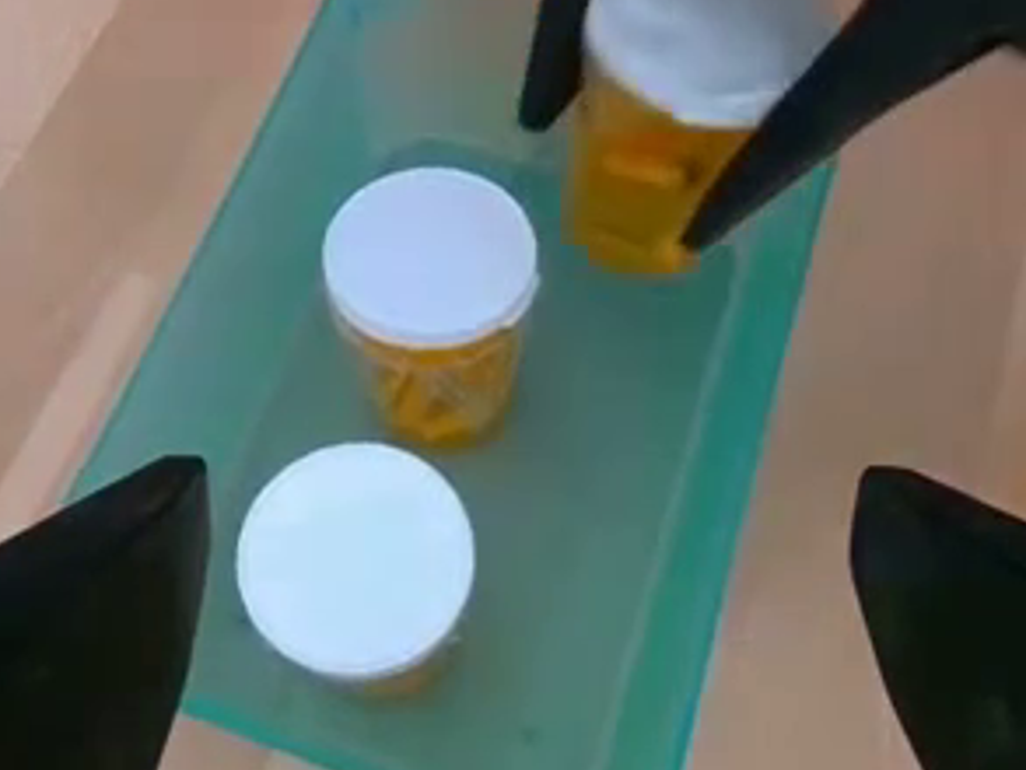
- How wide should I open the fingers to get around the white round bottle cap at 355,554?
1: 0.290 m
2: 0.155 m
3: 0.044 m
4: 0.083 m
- 3
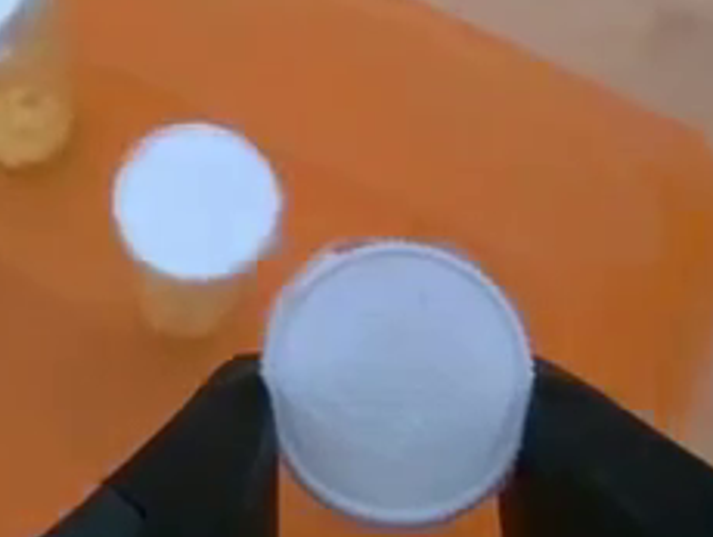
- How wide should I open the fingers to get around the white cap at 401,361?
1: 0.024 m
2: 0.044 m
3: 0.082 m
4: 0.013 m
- 1
